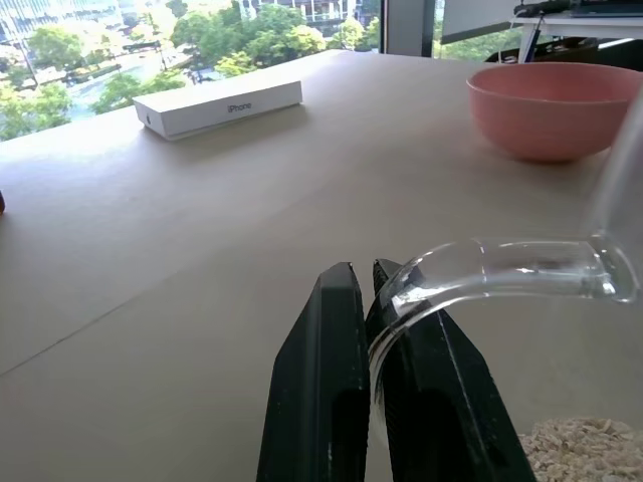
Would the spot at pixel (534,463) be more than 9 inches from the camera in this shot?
No

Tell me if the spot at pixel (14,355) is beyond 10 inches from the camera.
No

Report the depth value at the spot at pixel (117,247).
~9.7 inches

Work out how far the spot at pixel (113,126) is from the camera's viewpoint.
~18.3 inches

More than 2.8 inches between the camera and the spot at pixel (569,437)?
Yes

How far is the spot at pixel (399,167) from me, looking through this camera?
~12.4 inches

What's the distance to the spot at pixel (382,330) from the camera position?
~2.9 inches

